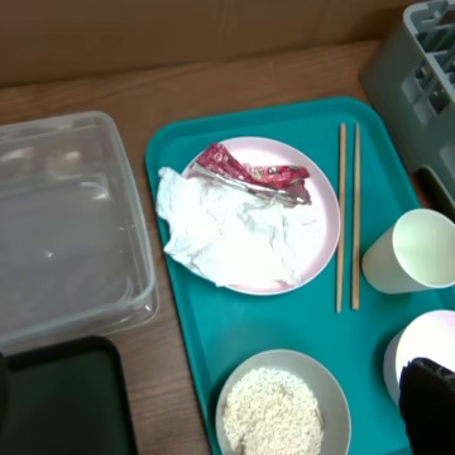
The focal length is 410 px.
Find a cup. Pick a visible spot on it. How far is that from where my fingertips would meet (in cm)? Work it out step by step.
Where the fingertips would meet: pixel (202, 374), depth ≈ 9.5 cm
Cup: pixel (417, 257), depth ≈ 41.3 cm
Ahead = object depth - fingertip depth = 41.3 - 9.5 = 31.8 cm
Right of the fingertips ≈ 21.4 cm
Down from the fingertips ≈ -0.5 cm
Straight-line distance = sqrt(ahead^2 + right^2 + down^2) = sqrt(31.8^2 + 21.4^2 + (-0.5)^2) = 38.3 cm
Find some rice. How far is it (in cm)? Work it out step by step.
Pixel: (272, 416)
Edges: (224, 411), (319, 411)
Apparent span = 319 - 224 = 95 px
True span ≈ 9.3 cm
Depth = focal length * true span / apparent span = 410 * 9.3 / 95 = 40.1 cm
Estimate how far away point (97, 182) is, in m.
0.466
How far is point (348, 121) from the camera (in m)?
0.532
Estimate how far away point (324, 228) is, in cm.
46.8
